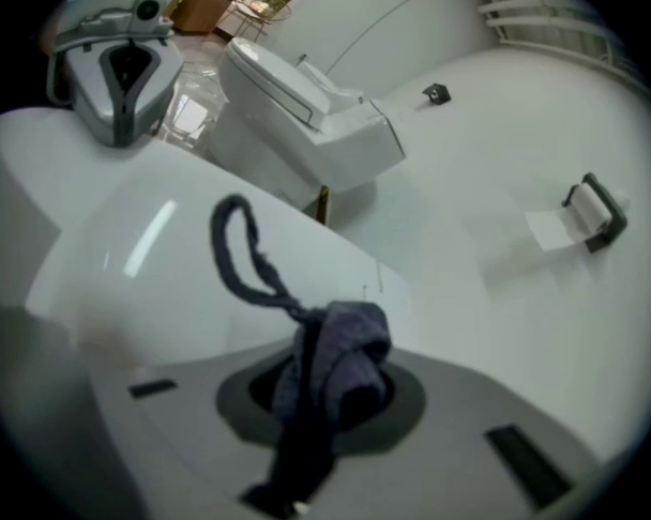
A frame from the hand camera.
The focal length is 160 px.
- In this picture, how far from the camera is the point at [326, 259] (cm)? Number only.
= 15
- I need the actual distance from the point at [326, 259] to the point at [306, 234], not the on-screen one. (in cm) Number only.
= 3
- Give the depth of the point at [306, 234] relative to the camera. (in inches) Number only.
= 6
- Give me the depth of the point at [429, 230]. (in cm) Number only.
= 49
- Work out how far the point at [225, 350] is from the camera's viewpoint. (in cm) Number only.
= 7
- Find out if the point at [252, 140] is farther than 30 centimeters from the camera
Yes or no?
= yes
